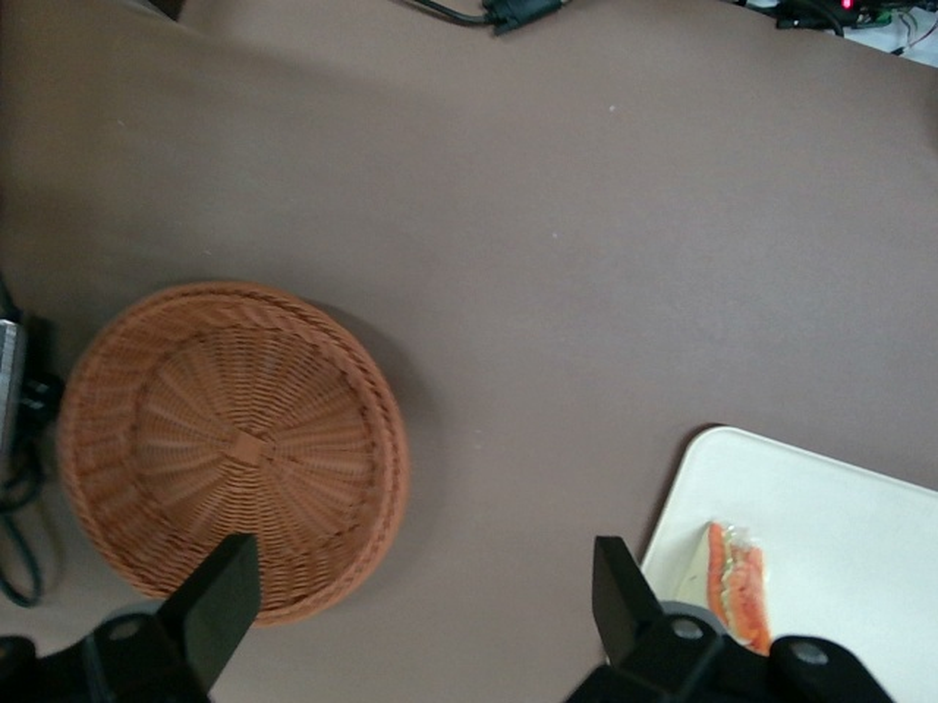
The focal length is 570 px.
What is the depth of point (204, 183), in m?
0.486
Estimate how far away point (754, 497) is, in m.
0.503
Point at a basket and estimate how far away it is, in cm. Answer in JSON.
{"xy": [226, 410], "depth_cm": 49.7}
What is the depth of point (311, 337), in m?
0.467
